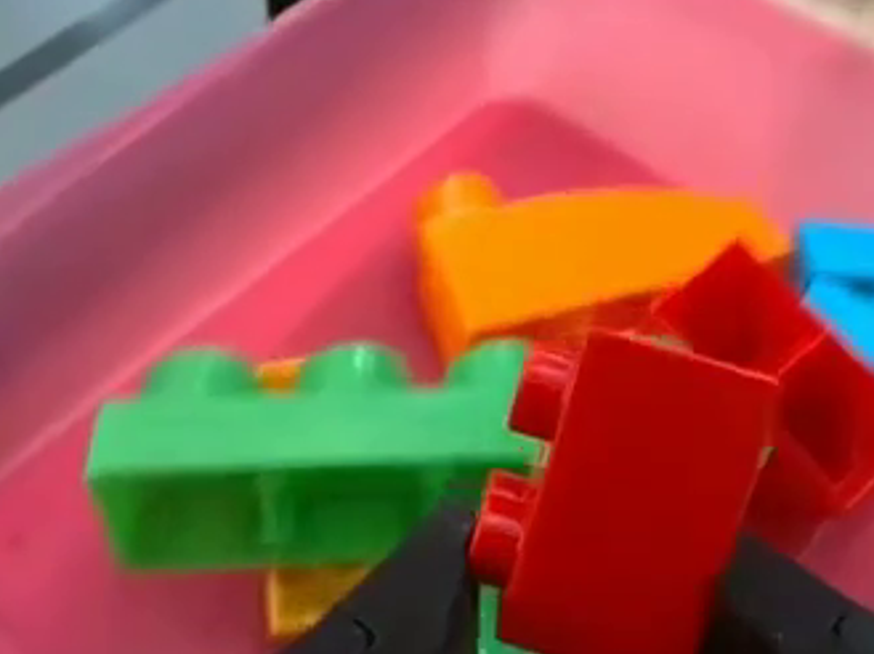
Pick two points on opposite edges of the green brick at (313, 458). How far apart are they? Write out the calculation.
Real size ≈ 3.9 cm
Opposite edges: (312, 358), (316, 568)
Apparent size = √((316 − 312)² + (568 − 358)²) = 210 px
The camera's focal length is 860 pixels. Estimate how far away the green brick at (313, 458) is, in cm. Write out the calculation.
Depth = focal length × real size / apparent size = 860 × 3.9 / 210 = 16.0 cm
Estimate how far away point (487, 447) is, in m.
0.149
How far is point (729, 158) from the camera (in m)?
0.275
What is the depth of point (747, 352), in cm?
19.5
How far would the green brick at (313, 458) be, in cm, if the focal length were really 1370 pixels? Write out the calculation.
Depth = focal length × real size / apparent size = 1370 × 3.9 / 210 = 25.4 cm
